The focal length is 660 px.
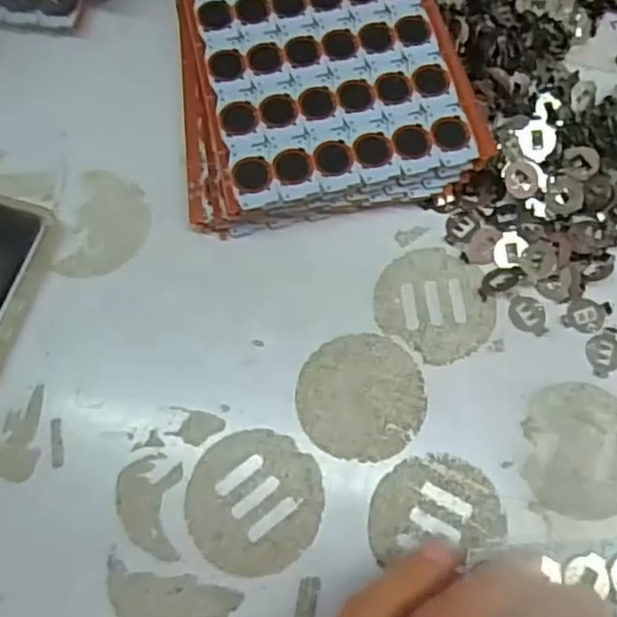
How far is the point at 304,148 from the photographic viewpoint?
29.2 centimetres

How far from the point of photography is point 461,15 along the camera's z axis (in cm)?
32.2

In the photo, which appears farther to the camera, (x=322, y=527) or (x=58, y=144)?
(x=58, y=144)

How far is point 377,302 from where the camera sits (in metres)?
0.297

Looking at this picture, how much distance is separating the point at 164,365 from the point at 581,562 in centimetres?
18.7

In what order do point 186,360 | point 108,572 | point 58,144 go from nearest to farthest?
point 108,572, point 186,360, point 58,144

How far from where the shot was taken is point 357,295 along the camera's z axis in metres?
0.299

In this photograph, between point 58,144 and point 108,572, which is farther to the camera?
point 58,144

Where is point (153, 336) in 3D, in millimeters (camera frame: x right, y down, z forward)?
(-68, 12, 298)

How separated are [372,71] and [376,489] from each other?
188mm

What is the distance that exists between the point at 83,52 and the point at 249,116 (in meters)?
0.112

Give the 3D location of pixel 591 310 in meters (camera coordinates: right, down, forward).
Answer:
(0.128, 0.001, 0.291)

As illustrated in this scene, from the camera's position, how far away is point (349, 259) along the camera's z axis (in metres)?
0.304

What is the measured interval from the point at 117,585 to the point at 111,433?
0.057 meters

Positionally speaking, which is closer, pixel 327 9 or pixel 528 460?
pixel 528 460

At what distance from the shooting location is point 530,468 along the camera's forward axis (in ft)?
0.897

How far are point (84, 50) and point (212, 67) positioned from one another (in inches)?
3.34

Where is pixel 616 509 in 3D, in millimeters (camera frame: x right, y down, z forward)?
(125, 81, 265)

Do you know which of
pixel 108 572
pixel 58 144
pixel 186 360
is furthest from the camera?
pixel 58 144

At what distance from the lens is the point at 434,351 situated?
0.950 feet

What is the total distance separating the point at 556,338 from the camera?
28.8 cm

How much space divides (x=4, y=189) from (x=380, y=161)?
179 millimetres

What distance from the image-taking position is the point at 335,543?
0.267 m
